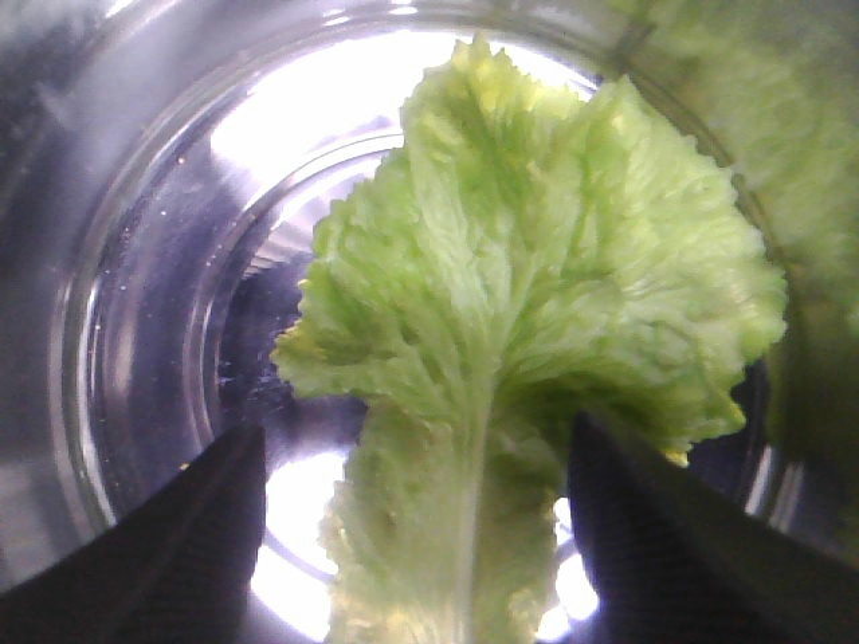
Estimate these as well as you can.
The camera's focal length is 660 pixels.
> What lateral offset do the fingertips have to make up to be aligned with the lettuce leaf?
Right 2.3 centimeters
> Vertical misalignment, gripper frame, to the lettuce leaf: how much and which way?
Up 2.6 centimeters
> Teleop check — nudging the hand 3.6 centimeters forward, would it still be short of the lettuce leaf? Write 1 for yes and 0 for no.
0
